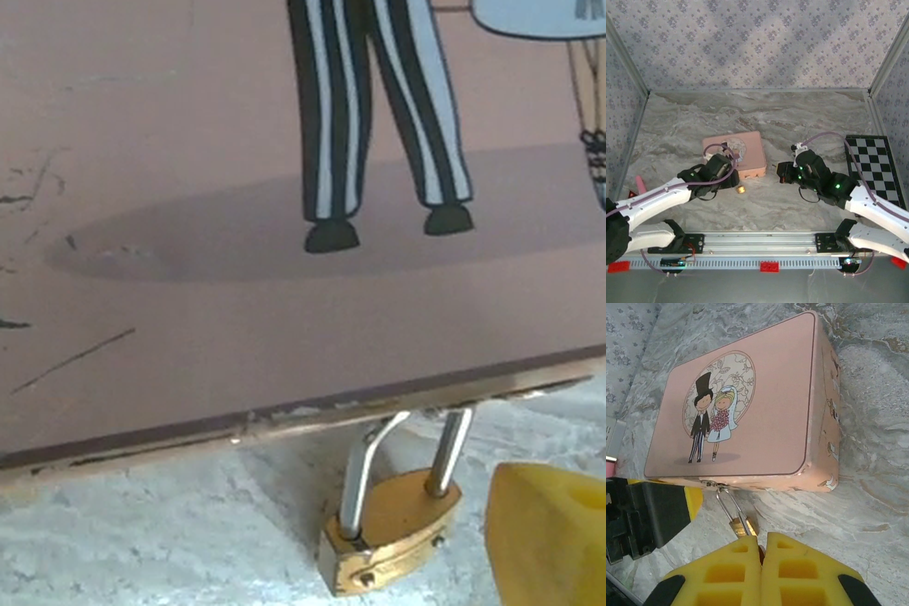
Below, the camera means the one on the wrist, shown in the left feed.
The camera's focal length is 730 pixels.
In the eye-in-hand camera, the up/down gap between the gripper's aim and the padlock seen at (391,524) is 5.4 cm down.
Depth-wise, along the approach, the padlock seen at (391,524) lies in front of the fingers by 4.8 cm.
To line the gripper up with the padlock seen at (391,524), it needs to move 3.9 cm right.
